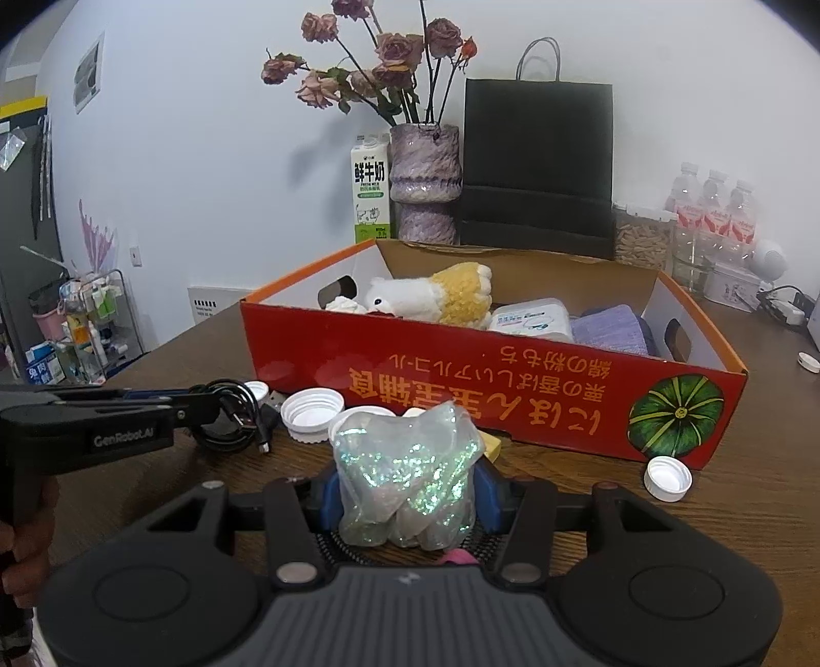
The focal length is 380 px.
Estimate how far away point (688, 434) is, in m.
0.176
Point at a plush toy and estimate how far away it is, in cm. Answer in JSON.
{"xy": [454, 295], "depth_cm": 32.1}
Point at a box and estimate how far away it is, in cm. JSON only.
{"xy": [545, 392], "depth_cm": 19.7}
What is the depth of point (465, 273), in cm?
32.8
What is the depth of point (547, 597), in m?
0.049
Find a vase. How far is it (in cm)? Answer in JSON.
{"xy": [425, 170], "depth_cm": 59.4}
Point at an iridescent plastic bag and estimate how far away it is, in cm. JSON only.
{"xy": [405, 471], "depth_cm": 11.9}
